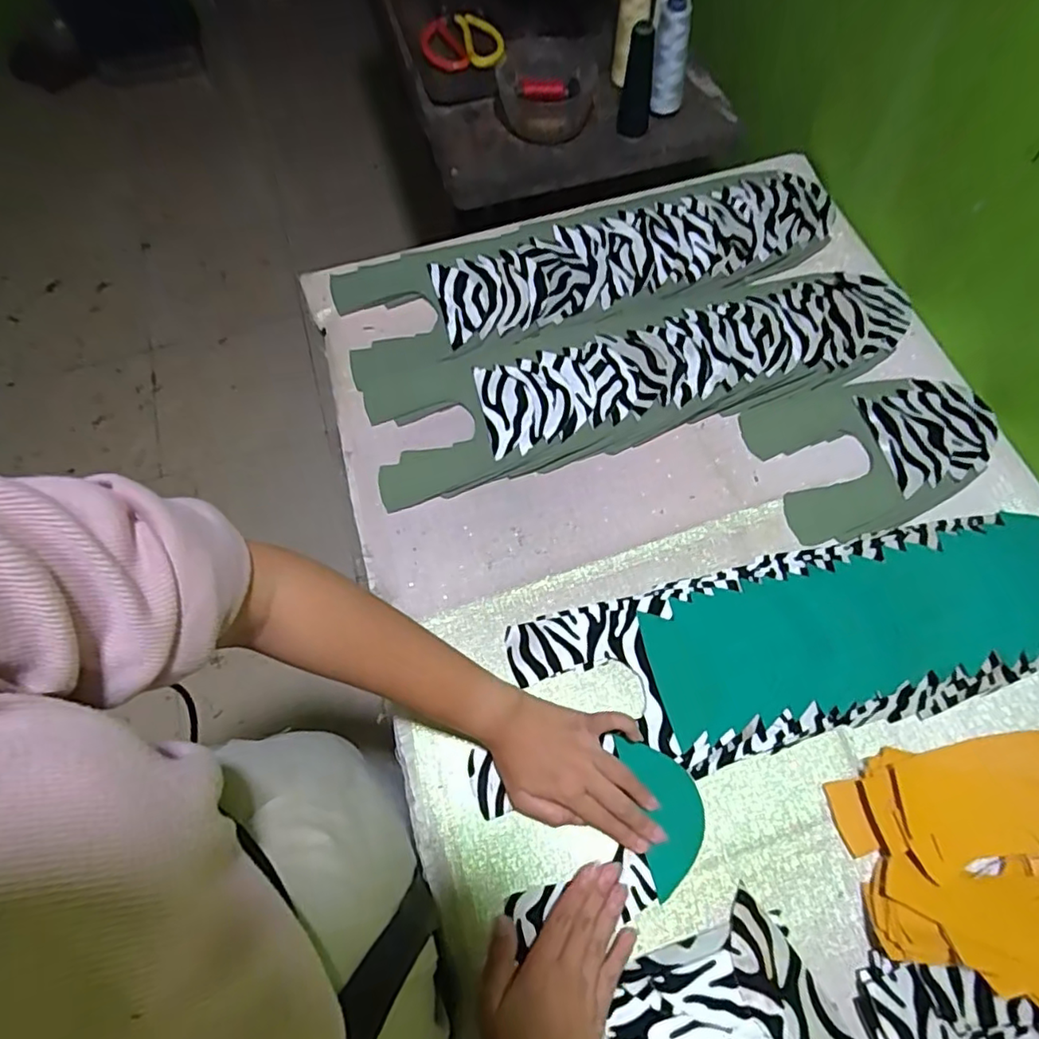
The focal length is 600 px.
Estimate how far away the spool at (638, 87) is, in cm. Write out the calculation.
Endpoints: (644, 20), (630, 138)
Physical size ≈ 14.0 cm
Size in the image = sqrt((644 - 630)^2 + (138 - 20)^2) = 119 px
Depth = focal length * physical size / size in the image = 600 * 14.0 / 119 = 70.6 cm
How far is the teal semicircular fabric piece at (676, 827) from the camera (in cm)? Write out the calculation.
Endpoints: (618, 736), (642, 910)
Physical size ≈ 13.3 cm
Size in the image = sqrt((642 - 618)^2 + (910 - 736)^2) = 176 px
Depth = focal length * physical size / size in the image = 600 * 13.3 / 176 = 45.3 cm
